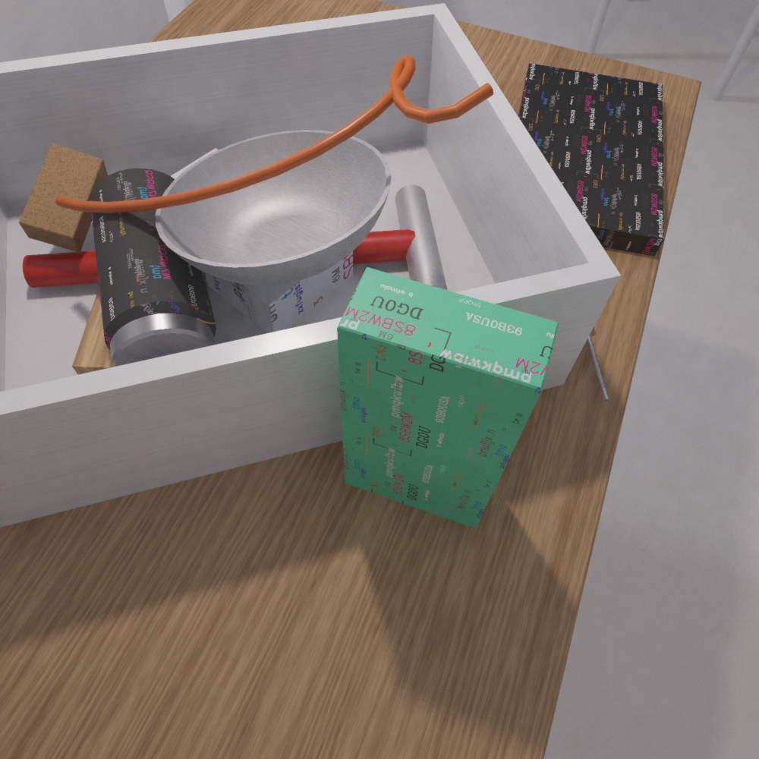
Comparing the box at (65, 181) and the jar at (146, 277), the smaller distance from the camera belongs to the jar.
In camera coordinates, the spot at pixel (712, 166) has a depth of 1620 millimeters.
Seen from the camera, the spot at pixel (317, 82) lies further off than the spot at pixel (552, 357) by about 99 millimeters.
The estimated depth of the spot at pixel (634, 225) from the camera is 519 millimeters.
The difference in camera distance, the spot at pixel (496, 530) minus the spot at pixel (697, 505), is -728 millimeters.
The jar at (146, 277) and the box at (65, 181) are 153 millimeters apart.
